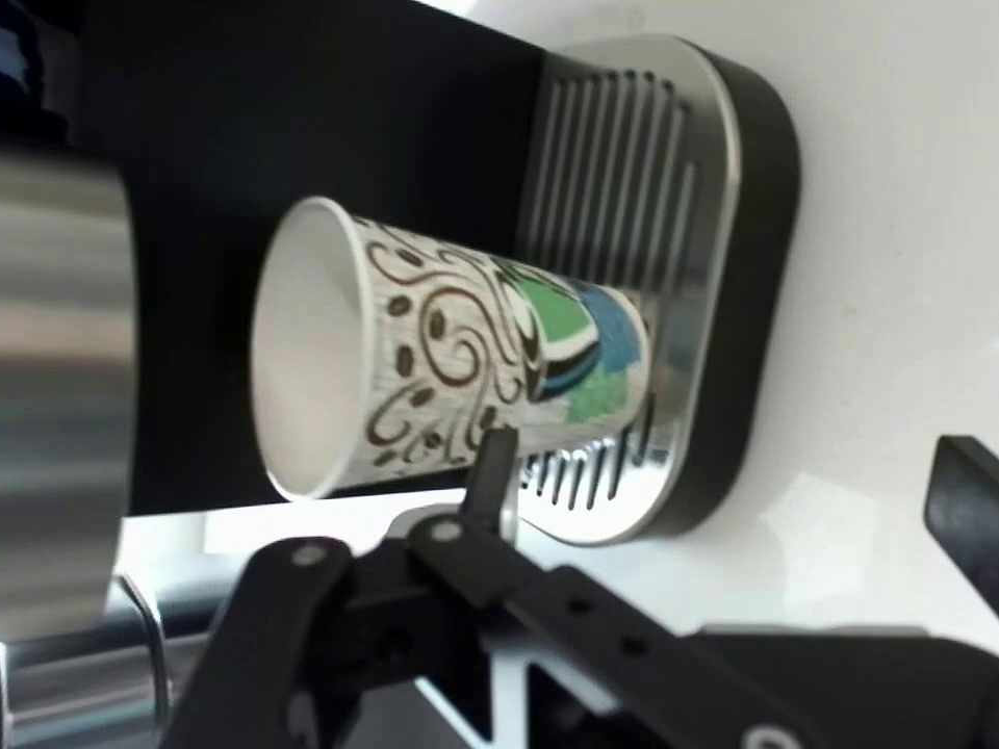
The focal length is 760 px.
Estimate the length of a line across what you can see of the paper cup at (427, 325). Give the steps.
True span ≈ 12.5 cm
Opposite edges: (251, 361), (614, 289)
Apparent span = √((614 - 251)² + (361 - 289)²) = 370 px
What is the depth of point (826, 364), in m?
0.262
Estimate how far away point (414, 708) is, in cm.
35.0
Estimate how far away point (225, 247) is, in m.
0.261
